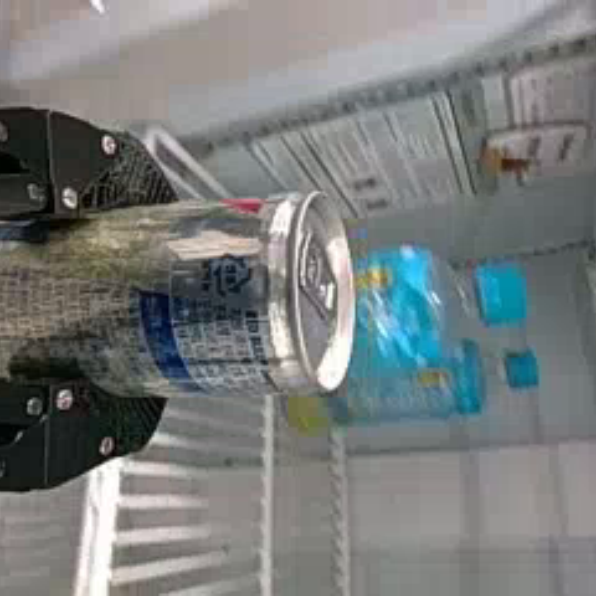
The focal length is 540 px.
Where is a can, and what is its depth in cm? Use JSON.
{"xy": [182, 299], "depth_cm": 12.4}
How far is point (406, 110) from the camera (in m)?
0.351
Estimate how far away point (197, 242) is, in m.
0.128
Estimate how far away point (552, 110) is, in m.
0.352
